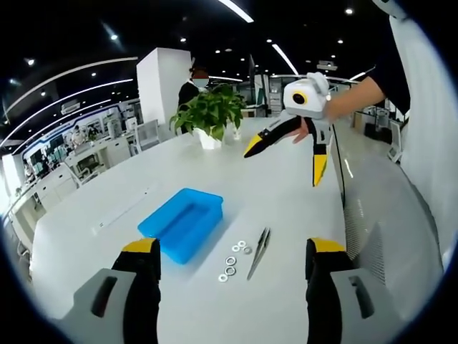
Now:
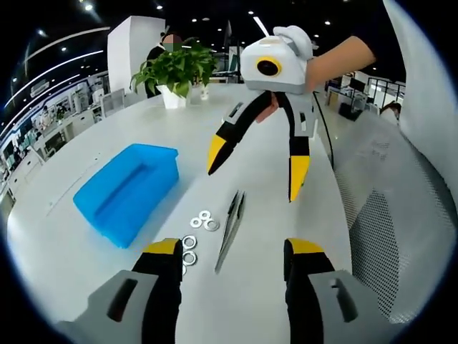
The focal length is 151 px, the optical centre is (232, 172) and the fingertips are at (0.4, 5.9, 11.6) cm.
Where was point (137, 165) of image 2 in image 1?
[188, 204]
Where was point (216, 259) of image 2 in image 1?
[248, 272]
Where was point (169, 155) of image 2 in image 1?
[216, 201]
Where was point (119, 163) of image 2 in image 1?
[174, 203]
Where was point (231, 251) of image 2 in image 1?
[259, 268]
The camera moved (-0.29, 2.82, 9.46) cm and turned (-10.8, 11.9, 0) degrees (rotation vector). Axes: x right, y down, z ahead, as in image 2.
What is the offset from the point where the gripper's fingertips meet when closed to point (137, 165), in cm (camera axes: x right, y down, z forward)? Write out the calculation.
In image 1: (188, 204)
Lens distortion: too large to triangulate
Estimated depth ≈ 26.1 cm
Right of the camera ≈ -19.1 cm
Down from the camera ≈ -1.5 cm
Offset = (right, down, depth) − fingertips = (-19.1, -1.5, 26.1) − (0.4, 5.9, 11.6) = (-19.5, -7.4, 14.5) cm
Between the fingers? no
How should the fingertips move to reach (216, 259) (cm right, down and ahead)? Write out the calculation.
In image 1: (248, 272)
Lens distortion: too large to triangulate
Estimated depth ≈ 14.5 cm
Right of the camera ≈ -1.7 cm
Down from the camera ≈ 9.5 cm
Offset = (right, down, depth) − fingertips = (-1.7, 9.5, 14.5) − (0.4, 5.9, 11.6) = (-2.1, 3.6, 2.9) cm
Between the fingers? no
